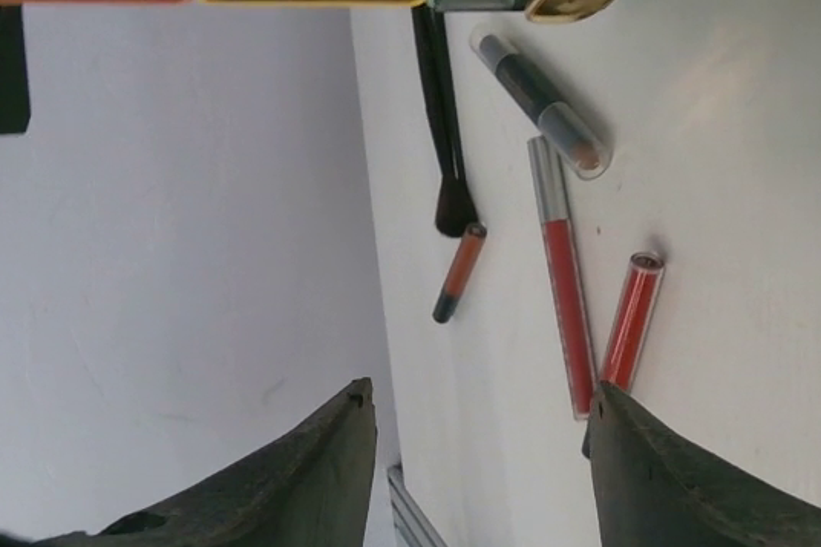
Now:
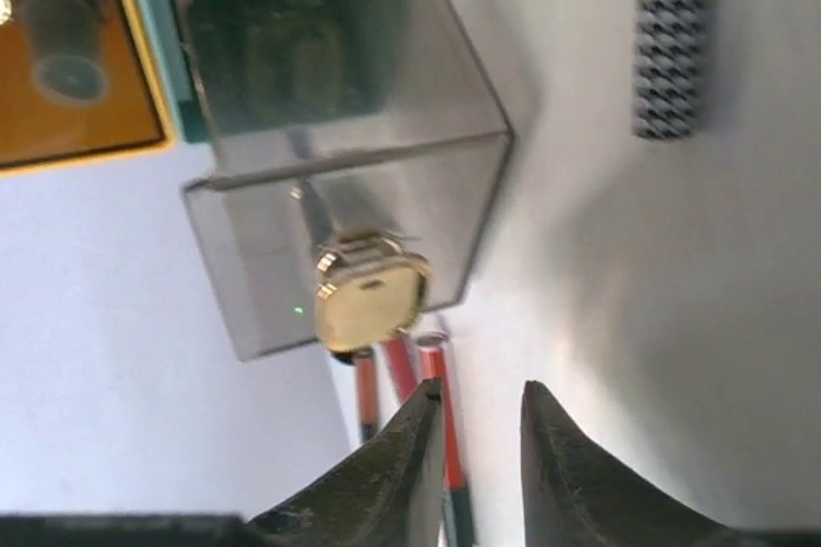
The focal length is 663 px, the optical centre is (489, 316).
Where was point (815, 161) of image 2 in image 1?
out of view
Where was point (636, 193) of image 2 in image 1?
out of view
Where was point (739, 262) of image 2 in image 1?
out of view
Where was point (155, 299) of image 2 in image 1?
[193, 112]
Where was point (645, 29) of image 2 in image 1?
out of view
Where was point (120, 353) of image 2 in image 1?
[151, 165]
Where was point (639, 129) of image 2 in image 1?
out of view
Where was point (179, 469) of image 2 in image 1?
[204, 296]
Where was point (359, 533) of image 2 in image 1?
on the gripper
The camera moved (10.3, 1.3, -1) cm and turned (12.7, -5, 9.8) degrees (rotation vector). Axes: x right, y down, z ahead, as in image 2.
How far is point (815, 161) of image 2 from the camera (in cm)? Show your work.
Same point in image 1: out of view, so can't triangulate
Estimated depth ~ 8.1 cm
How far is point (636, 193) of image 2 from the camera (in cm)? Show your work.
Same point in image 1: out of view, so can't triangulate
Estimated depth ~ 11.7 cm
